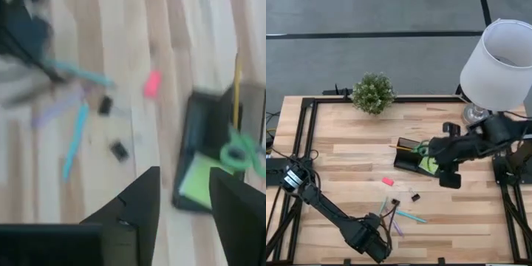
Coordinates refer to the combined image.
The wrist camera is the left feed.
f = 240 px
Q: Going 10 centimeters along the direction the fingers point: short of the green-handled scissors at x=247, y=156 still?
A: Yep.
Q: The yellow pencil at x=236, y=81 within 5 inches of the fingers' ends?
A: Nope.
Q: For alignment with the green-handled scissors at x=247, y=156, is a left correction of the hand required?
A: Nope.
